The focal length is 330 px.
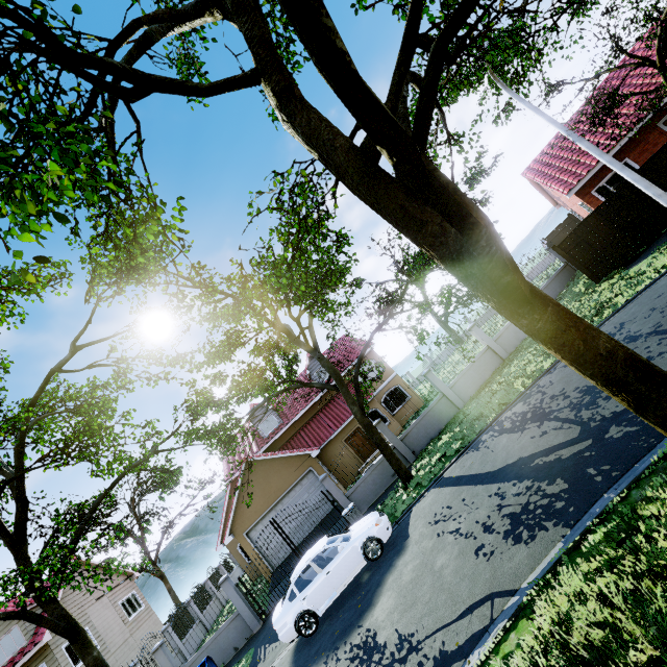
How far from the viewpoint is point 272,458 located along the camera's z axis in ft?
65.6

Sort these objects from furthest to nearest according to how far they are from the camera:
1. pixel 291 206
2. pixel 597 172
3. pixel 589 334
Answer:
pixel 597 172 → pixel 291 206 → pixel 589 334

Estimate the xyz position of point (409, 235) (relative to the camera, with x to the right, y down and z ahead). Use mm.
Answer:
(805, -1050, 3555)

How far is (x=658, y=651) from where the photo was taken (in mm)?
3004

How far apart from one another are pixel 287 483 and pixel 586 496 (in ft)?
55.0

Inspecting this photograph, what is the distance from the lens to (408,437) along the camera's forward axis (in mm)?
16469

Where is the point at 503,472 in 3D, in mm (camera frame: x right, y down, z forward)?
(4283, 3497, 8383)

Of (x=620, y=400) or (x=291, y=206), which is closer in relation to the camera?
(x=620, y=400)

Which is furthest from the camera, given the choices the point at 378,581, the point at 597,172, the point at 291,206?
the point at 597,172

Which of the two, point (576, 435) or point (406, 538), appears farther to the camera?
point (406, 538)

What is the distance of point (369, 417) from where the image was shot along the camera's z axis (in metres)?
24.6

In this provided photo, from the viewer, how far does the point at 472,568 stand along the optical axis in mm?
6410

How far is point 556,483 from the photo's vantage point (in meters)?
6.48

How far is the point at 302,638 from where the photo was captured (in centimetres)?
1006

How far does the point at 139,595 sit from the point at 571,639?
1214 inches

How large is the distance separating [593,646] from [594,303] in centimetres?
1296

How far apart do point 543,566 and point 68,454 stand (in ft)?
49.7

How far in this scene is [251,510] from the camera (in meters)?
19.1

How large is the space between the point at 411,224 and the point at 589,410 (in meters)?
7.10

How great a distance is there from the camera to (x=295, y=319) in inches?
581

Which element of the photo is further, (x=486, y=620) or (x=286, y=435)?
(x=286, y=435)

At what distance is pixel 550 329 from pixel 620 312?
10349 millimetres

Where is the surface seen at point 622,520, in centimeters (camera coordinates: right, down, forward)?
(410, 265, 473)
